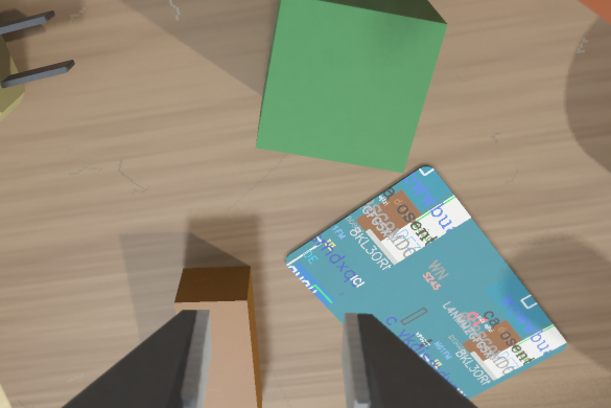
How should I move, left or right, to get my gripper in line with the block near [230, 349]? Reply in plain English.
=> Confirmed: left.
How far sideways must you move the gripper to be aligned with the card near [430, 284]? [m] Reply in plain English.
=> Something like 0.048 m right.
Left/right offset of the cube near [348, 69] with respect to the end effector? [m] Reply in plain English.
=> Something like 0.015 m right.
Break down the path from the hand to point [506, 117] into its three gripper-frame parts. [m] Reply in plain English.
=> Move 0.062 m right, 0.015 m up and 0.075 m forward.
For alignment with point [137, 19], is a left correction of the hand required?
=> Yes.
